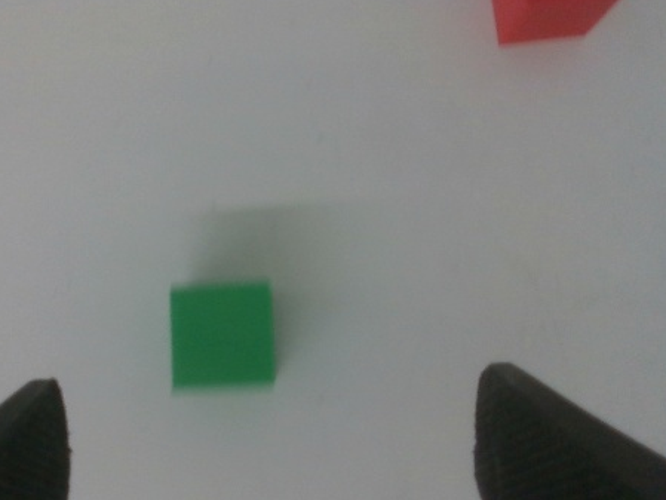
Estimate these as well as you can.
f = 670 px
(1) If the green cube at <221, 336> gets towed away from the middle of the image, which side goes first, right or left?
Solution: left
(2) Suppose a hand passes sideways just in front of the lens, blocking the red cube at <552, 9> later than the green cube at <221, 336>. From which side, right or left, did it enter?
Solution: left
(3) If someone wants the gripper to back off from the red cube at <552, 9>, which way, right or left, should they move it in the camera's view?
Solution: left
